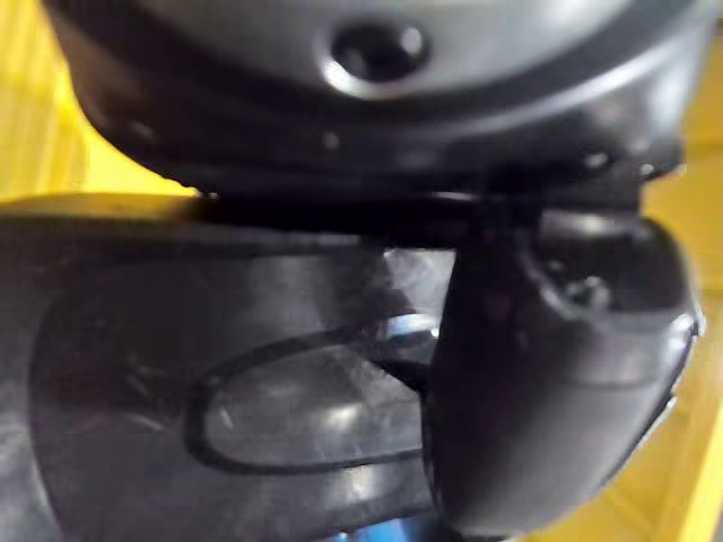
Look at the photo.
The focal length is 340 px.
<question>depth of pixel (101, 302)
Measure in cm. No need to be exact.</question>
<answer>7 centimeters.</answer>
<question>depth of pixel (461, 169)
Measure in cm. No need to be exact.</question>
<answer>5 centimeters.</answer>
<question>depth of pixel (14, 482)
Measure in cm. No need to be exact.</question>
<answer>7 centimeters.</answer>
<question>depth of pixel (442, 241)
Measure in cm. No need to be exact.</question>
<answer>7 centimeters.</answer>
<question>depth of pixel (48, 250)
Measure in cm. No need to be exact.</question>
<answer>7 centimeters.</answer>
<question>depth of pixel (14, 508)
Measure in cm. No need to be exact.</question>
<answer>7 centimeters.</answer>
